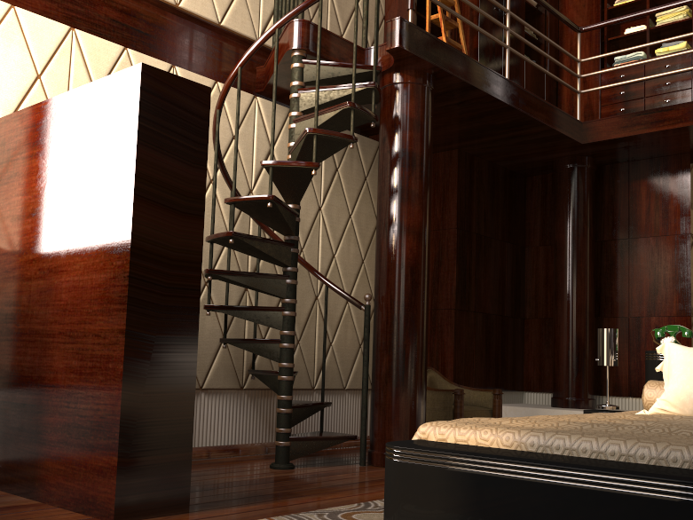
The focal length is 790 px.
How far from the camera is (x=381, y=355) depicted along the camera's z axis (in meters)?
4.30

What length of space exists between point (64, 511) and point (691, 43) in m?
5.95

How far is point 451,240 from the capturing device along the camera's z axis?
19.5 ft

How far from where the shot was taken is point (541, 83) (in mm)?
6681

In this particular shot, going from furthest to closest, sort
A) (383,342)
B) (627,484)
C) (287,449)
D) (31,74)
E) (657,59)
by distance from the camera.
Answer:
(657,59)
(383,342)
(287,449)
(31,74)
(627,484)

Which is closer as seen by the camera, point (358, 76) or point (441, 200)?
point (358, 76)

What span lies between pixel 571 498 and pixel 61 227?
210 cm

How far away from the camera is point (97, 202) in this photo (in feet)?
9.25

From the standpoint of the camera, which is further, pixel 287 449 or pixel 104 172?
pixel 287 449

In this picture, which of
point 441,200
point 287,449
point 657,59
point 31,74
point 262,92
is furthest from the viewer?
point 441,200

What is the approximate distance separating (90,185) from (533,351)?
4548mm

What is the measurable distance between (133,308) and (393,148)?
2.20 meters

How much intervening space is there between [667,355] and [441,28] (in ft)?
10.3

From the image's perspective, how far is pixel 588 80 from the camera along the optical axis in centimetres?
668

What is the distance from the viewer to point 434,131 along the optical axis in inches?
221

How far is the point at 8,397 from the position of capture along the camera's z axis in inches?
122

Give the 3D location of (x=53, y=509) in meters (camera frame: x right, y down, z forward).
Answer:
(-1.02, 0.87, 2.71)

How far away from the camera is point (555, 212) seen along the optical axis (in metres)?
6.19

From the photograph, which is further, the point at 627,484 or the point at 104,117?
the point at 104,117

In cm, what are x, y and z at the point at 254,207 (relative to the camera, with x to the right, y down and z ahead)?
(-45, -26, 388)

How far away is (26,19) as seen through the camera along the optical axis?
146 inches

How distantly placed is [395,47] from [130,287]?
7.15 ft

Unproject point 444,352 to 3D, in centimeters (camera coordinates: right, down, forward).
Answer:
(73, 69, 585)
